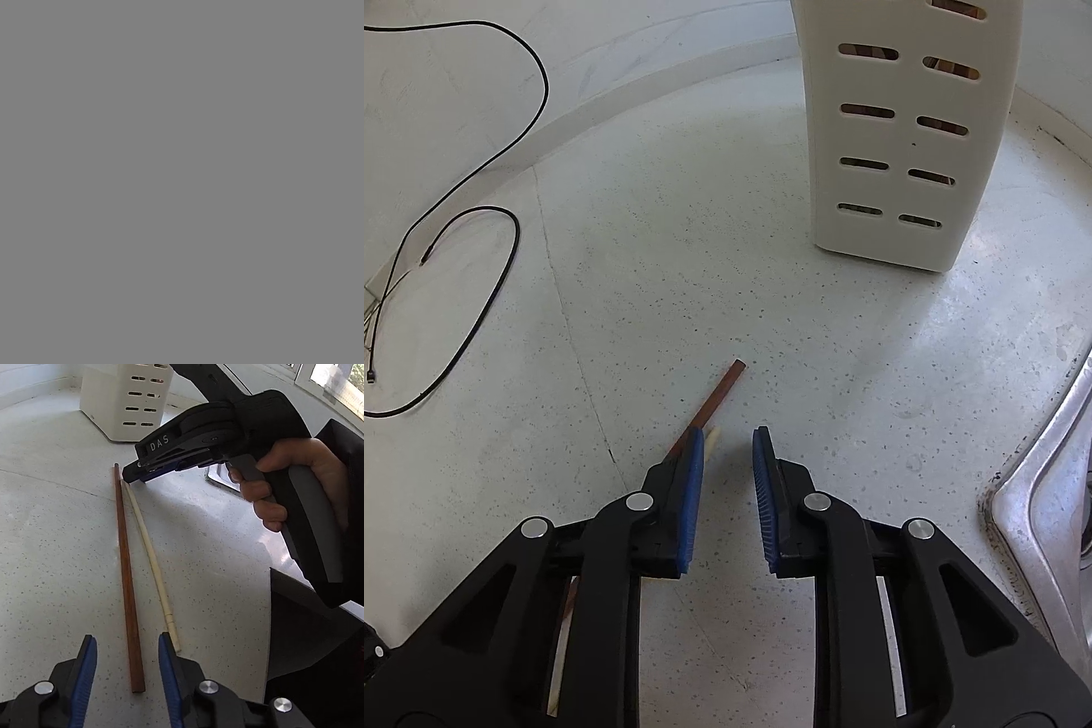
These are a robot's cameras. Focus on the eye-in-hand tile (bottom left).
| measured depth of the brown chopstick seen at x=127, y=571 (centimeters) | 17.9 |
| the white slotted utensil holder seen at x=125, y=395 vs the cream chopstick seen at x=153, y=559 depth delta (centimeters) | 8.8 |
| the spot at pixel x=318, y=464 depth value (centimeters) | 14.7 |
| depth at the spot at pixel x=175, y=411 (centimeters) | 60.3 |
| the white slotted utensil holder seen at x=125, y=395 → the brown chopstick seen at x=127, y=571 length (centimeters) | 25.1 |
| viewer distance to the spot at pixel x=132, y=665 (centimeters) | 13.3 |
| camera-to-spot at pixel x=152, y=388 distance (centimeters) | 29.4 |
